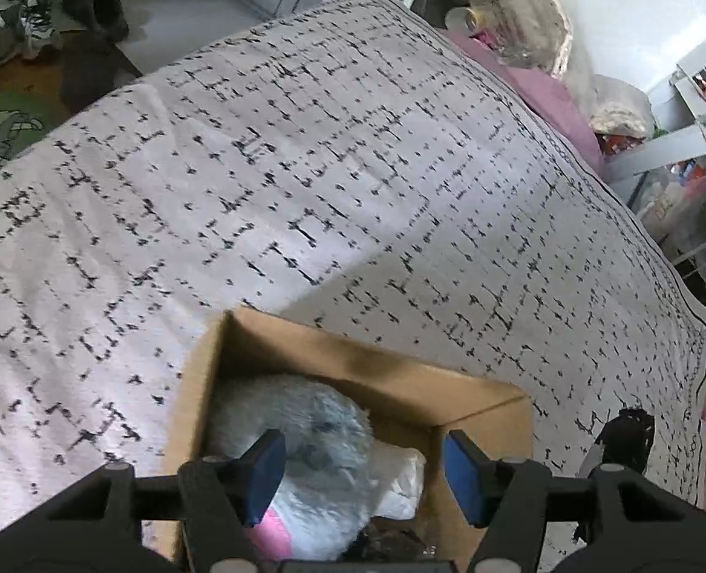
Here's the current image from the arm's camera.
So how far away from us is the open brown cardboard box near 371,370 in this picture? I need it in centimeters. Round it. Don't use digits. Twenty centimetres
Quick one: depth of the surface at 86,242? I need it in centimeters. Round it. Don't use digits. Twenty-four centimetres
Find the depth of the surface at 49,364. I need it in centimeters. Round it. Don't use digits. Twenty centimetres
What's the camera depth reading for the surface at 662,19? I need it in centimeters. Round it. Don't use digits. Seventy-two centimetres
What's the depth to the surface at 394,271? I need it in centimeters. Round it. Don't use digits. Thirty-three centimetres
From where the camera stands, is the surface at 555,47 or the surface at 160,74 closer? The surface at 160,74
